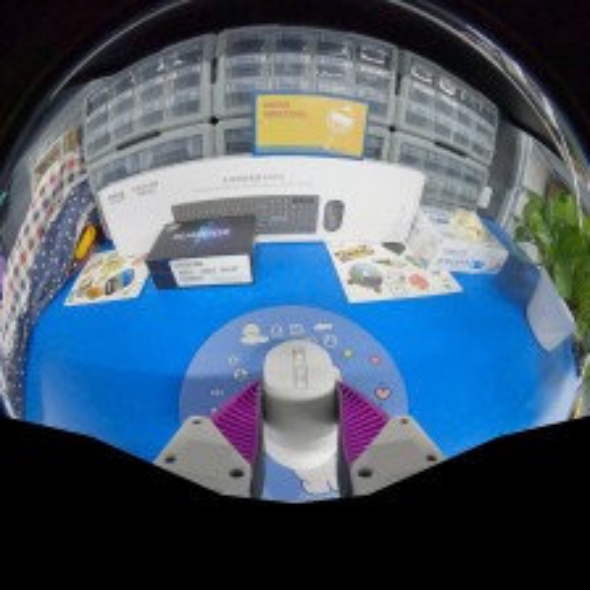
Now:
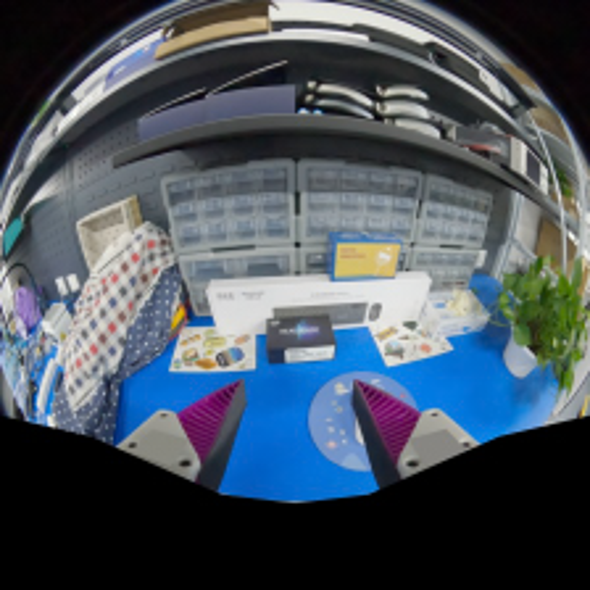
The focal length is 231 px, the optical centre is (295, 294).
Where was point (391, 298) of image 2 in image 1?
[359, 196]
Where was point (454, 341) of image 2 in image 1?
[461, 279]
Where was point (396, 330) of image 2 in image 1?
[371, 250]
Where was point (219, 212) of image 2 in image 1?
[128, 102]
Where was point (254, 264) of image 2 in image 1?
[159, 155]
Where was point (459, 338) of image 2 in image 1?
[468, 277]
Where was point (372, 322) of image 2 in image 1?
[331, 234]
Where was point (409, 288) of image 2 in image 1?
[389, 182]
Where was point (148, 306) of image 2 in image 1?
[54, 229]
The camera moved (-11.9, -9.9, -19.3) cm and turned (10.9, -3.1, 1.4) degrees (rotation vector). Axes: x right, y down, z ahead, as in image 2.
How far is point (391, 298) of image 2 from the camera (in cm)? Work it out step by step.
Same point in image 1: (359, 196)
Lens distortion: too large to triangulate
Depth ≈ 51.8 cm
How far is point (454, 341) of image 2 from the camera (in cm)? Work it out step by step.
Same point in image 1: (461, 279)
Lens distortion: too large to triangulate
Depth ≈ 50.4 cm
